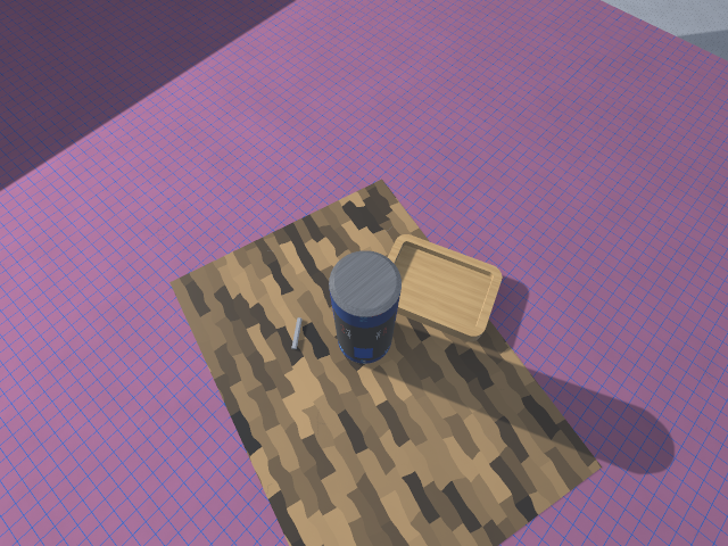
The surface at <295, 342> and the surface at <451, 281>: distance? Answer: 17 centimetres
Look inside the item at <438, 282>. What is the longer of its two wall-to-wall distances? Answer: 10 centimetres
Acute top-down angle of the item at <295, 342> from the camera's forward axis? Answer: 6°
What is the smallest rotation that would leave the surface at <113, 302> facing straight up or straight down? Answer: 0°
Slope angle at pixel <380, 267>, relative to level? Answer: 0°
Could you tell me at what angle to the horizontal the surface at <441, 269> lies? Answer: 0°
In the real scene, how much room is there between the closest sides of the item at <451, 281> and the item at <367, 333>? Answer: 1 centimetre
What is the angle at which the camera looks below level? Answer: 64°
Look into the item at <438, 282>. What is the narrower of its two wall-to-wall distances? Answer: 6 centimetres
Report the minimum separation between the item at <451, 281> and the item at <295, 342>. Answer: 8 centimetres
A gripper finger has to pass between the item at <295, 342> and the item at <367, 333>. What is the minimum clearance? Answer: 4 centimetres
